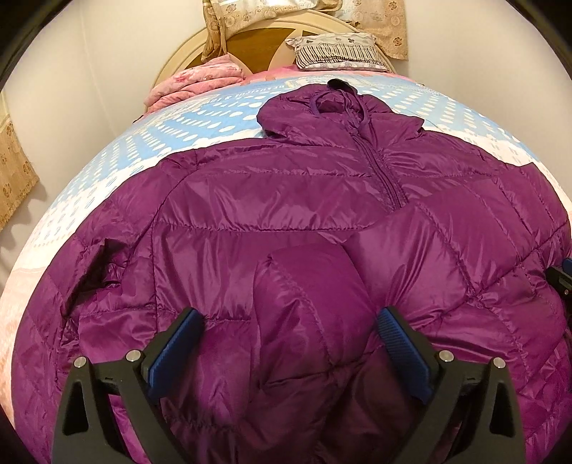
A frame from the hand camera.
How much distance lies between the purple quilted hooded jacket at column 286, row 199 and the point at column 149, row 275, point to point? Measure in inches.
4.1 inches or so.
